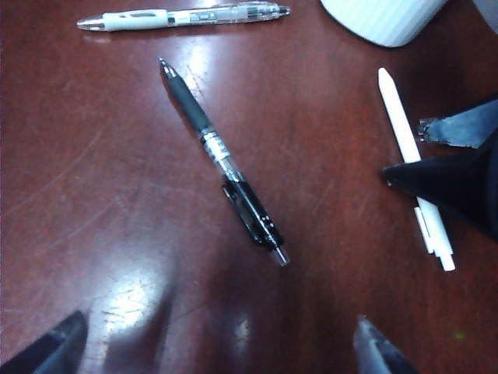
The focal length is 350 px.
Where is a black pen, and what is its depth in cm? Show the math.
Position in the image: (250, 209)
Edges: (159, 62), (284, 265)
Size in pixels = sqrt((284 - 159)^2 + (265 - 62)^2) = 238 px
Actual size: about 15.2 cm
Distance = focal length * actual size / size in pixels = 350 * 15.2 / 238 = 22.4 cm
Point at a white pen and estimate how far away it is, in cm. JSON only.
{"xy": [434, 235], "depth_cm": 22.8}
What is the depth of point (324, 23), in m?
0.27
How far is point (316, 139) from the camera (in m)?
0.24
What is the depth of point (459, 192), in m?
0.19
